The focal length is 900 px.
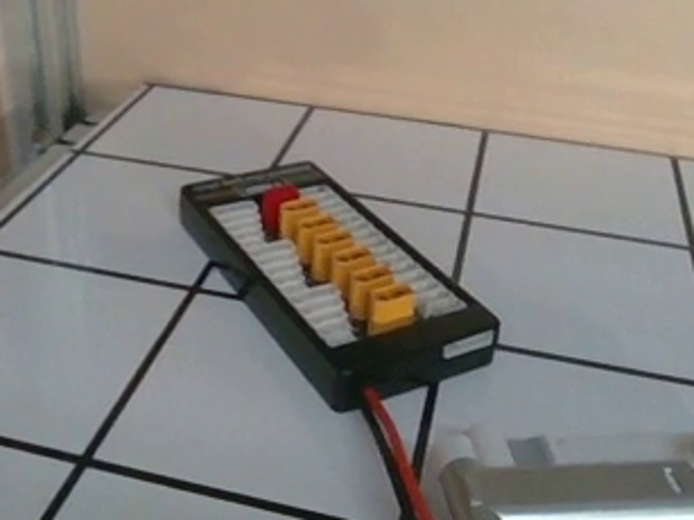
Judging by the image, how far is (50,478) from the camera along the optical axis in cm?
26.7

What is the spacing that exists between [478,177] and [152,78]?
8.35 inches

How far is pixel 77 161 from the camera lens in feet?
1.469

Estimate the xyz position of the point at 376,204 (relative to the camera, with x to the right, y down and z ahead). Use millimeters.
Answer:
(13, -26, 430)

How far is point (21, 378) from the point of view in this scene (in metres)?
0.304

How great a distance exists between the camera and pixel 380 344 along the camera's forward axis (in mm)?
310

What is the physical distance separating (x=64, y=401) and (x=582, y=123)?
326 mm

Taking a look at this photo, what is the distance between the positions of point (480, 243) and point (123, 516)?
0.212 metres

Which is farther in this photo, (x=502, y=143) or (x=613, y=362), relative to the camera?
(x=502, y=143)

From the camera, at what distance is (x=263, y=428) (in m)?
0.292

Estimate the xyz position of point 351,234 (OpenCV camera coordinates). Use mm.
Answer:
(1, -11, 369)

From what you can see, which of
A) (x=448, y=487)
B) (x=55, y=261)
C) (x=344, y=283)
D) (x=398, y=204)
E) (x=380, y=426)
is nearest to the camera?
(x=448, y=487)

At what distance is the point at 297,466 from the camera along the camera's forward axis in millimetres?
278

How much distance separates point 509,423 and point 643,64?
25.3cm

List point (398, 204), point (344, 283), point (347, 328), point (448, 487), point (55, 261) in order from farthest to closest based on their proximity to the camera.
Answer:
point (398, 204), point (55, 261), point (344, 283), point (347, 328), point (448, 487)

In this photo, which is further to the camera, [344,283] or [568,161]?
[568,161]

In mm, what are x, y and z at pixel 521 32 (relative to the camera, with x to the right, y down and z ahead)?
(91, -120, 482)

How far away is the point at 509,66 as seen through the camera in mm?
493

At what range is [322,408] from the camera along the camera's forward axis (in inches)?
11.89

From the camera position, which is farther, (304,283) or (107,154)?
(107,154)

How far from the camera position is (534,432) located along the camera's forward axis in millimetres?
301

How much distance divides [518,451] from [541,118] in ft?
0.872
